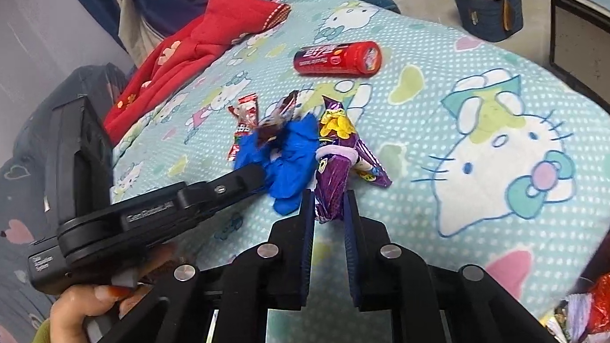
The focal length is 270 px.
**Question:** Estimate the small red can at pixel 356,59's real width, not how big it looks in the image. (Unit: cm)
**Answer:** 2.9 centimeters

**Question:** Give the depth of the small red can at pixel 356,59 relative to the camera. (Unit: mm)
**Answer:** 233 millimeters

